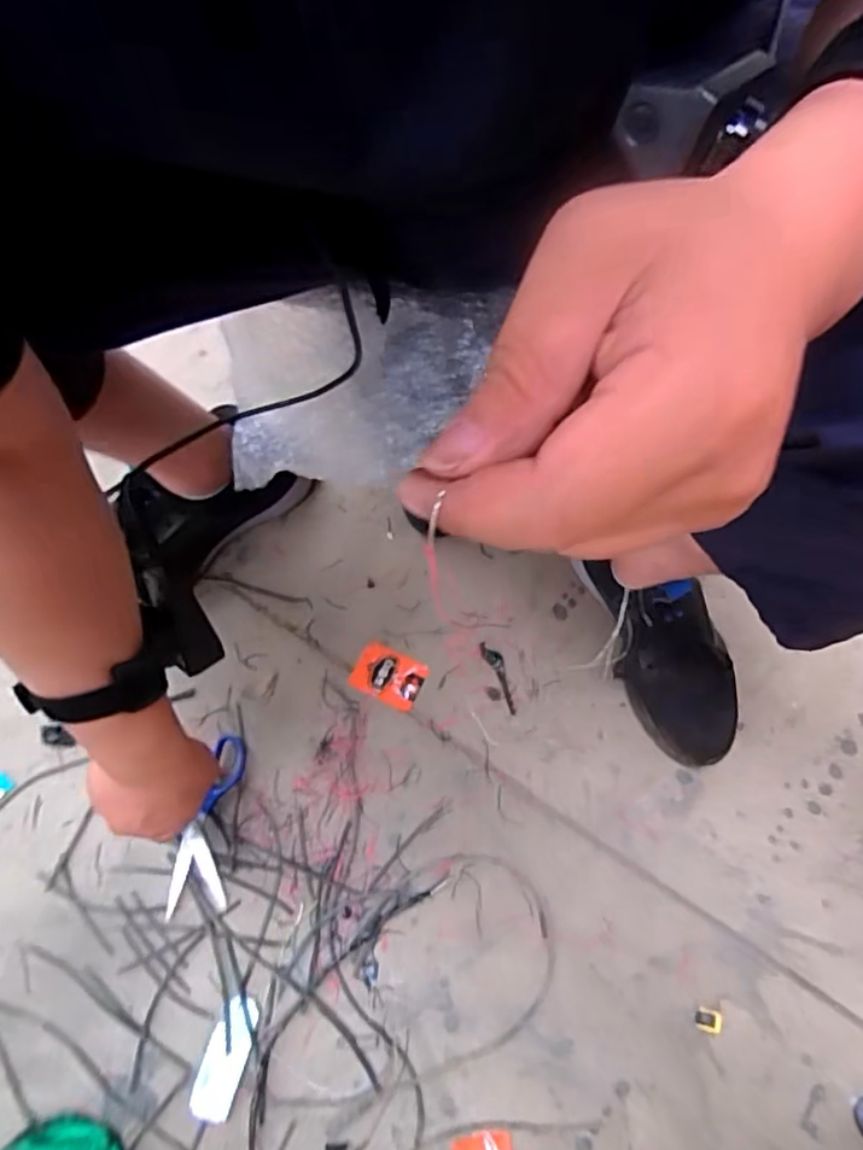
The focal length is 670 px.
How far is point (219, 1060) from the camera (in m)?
0.576
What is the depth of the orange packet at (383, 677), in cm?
68.4
